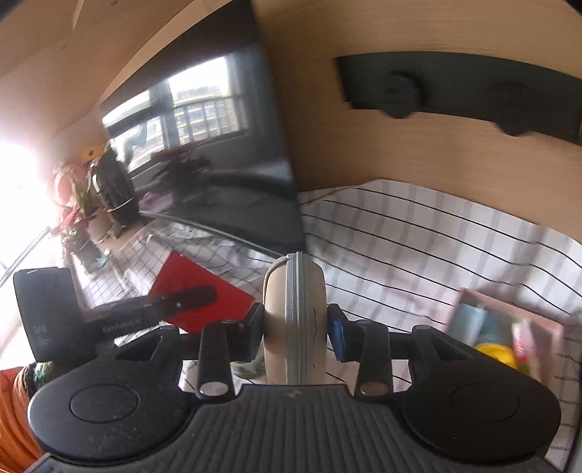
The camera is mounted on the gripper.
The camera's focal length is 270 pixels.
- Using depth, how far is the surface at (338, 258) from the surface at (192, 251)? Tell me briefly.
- Straight line: 40 centimeters.
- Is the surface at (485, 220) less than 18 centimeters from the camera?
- No.
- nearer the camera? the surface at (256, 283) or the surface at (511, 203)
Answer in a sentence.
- Pretty sure it's the surface at (511, 203).
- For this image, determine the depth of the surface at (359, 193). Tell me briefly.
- About 48 centimeters.
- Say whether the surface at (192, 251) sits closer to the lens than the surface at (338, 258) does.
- No.
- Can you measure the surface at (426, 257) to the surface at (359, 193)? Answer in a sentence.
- They're about 16 centimeters apart.
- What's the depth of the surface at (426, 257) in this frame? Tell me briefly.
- About 42 centimeters from the camera.
